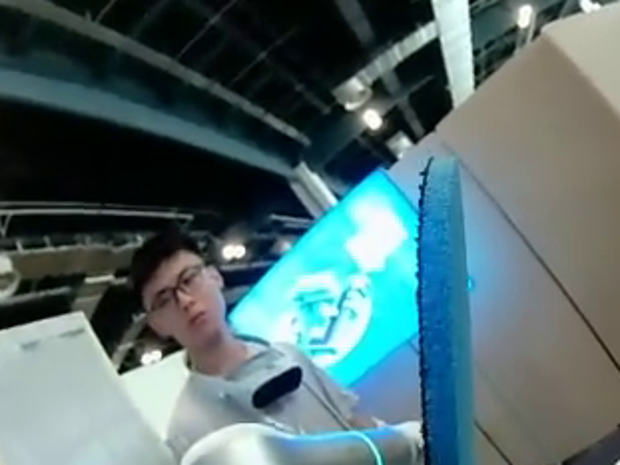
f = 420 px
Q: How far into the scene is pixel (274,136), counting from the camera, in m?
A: about 7.28m
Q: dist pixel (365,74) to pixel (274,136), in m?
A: about 1.83m
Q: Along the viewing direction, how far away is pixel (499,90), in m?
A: about 1.64m
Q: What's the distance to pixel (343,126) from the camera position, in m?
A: about 7.39m
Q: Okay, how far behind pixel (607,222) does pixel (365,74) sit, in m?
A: about 5.17m
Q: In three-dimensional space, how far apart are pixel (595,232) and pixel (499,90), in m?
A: about 0.75m
